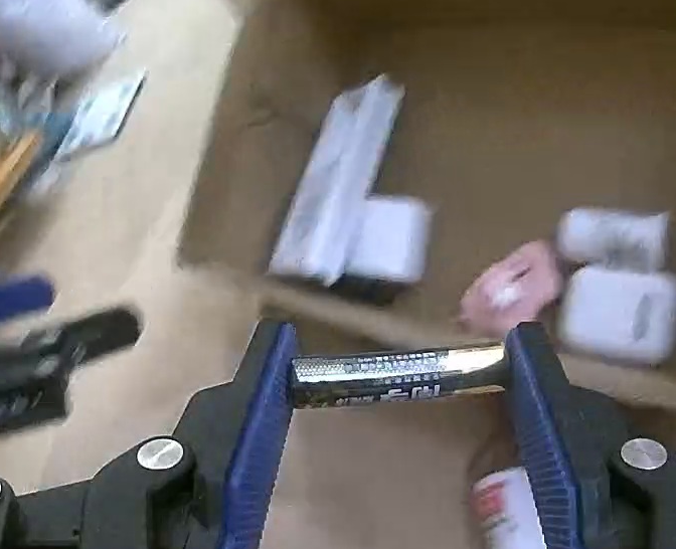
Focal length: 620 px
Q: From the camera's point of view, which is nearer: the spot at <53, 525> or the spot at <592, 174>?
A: spot at <53, 525>
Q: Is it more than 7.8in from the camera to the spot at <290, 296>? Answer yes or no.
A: yes
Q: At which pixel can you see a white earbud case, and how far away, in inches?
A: <621, 314>, 10.1in
